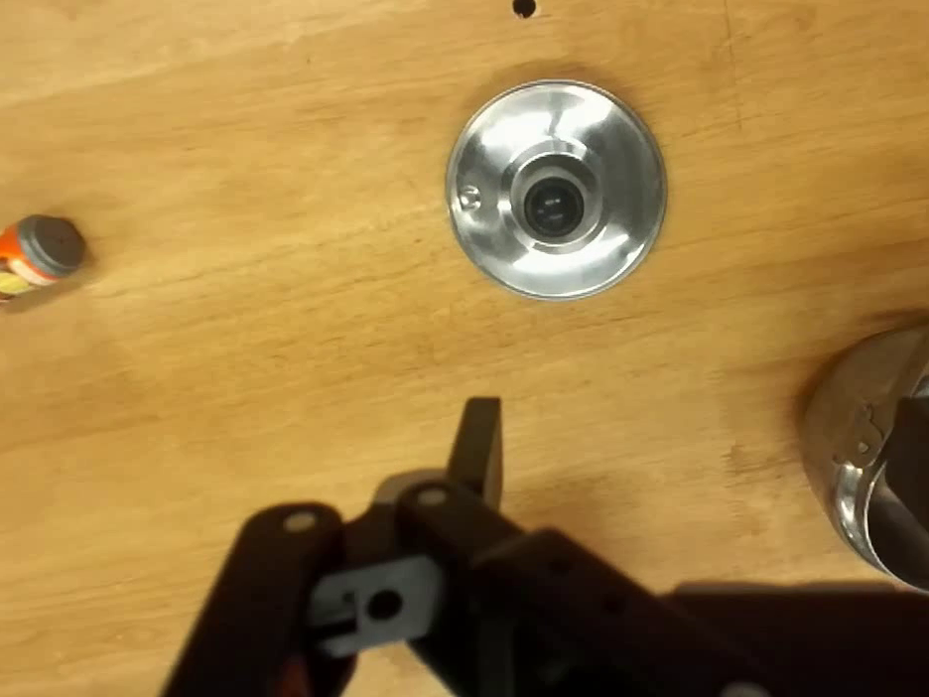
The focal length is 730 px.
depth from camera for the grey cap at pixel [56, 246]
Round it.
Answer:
31 centimeters.
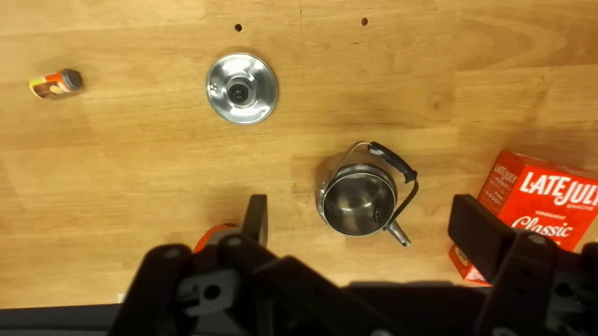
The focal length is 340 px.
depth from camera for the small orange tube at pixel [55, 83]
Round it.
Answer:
43 centimeters.
